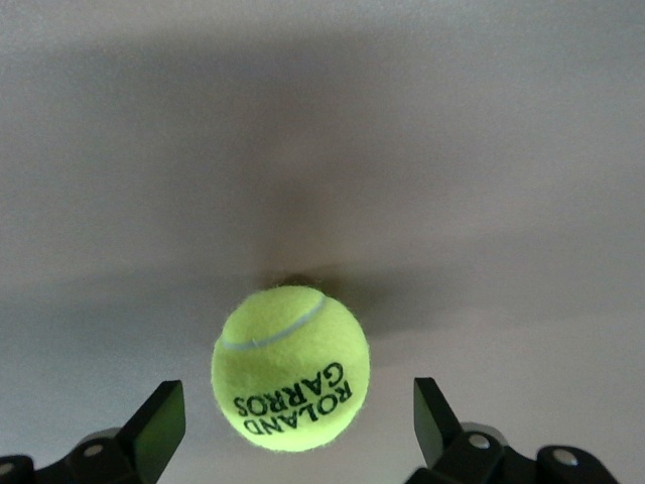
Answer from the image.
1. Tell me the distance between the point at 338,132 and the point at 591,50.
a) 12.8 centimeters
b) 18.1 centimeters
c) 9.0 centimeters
c
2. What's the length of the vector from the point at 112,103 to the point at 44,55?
2.5 centimeters
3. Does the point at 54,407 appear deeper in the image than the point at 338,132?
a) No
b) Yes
b
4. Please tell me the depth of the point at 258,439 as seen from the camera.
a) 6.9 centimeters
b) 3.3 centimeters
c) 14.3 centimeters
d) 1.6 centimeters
c
